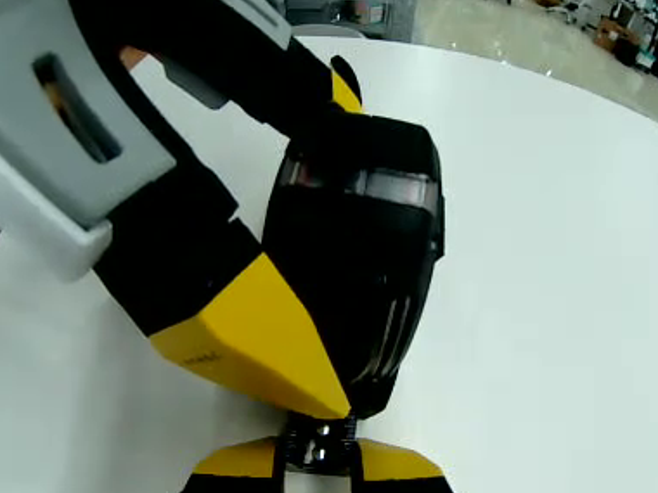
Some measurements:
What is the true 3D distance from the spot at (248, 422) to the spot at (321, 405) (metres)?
0.065 metres

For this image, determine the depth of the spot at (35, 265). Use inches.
6.5 inches

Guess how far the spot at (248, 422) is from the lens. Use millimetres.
125 millimetres

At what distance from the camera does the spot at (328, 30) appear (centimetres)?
115.5 centimetres

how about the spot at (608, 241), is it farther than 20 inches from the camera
no

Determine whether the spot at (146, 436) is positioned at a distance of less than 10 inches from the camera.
yes

